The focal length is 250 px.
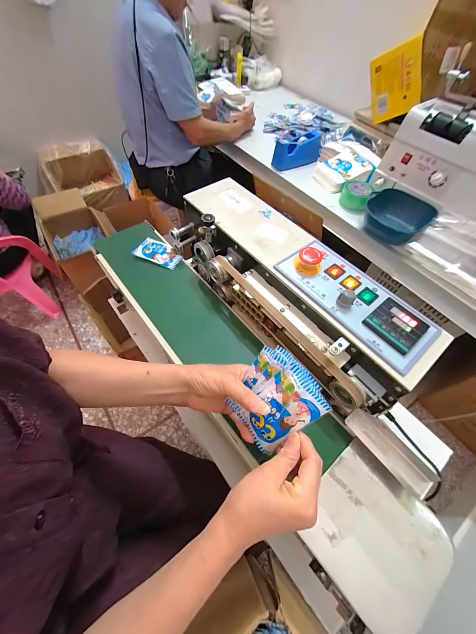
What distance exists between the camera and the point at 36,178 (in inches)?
61.01

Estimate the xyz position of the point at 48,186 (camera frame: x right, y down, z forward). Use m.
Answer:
(-1.179, -0.807, 1.558)

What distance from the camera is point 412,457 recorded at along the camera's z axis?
1.127 feet

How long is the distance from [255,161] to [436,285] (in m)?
0.869

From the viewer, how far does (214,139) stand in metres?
1.107

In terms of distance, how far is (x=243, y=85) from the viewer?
1507mm

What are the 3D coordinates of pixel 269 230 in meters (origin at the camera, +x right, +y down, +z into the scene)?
(0.062, -0.172, 0.498)

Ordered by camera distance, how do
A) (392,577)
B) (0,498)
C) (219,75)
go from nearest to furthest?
(0,498), (392,577), (219,75)

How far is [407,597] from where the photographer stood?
0.959ft

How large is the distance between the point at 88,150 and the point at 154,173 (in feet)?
2.631

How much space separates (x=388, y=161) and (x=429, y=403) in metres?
1.024

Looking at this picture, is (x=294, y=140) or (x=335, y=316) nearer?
(x=335, y=316)

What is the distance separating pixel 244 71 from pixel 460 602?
2411 mm

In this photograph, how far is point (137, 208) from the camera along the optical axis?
4.033 feet

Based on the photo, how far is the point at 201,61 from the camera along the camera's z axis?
1.446 metres

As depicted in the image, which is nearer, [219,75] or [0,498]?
[0,498]

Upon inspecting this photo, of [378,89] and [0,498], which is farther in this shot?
[378,89]

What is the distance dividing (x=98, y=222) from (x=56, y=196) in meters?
0.249

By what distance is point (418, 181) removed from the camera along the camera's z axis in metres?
0.864

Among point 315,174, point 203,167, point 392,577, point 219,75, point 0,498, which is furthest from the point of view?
point 219,75

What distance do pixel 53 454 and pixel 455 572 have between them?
1.117m

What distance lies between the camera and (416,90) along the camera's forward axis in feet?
3.074

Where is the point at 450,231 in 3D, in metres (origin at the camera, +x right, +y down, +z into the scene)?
(0.671, -0.268, 0.794)
